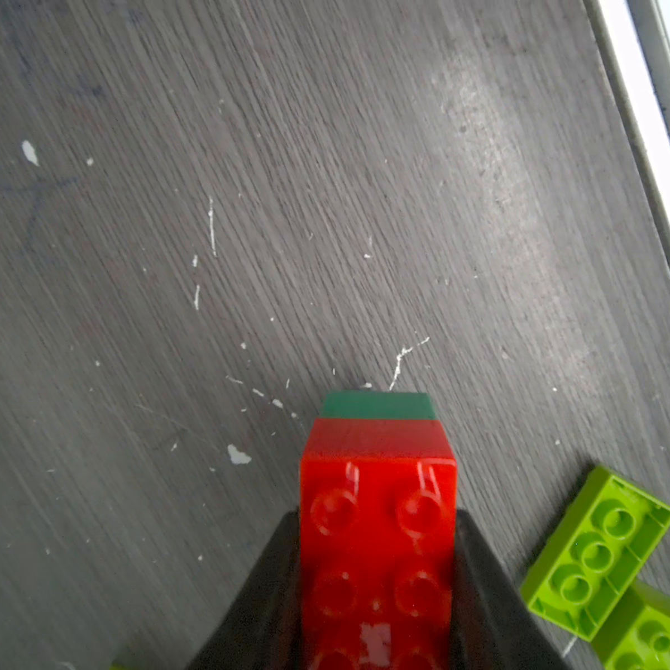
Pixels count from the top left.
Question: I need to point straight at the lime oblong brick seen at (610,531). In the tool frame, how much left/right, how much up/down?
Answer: 3.9 inches right, 2.1 inches down

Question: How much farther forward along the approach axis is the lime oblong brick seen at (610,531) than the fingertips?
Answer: approx. 1.5 inches

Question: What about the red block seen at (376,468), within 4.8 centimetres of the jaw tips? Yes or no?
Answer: yes

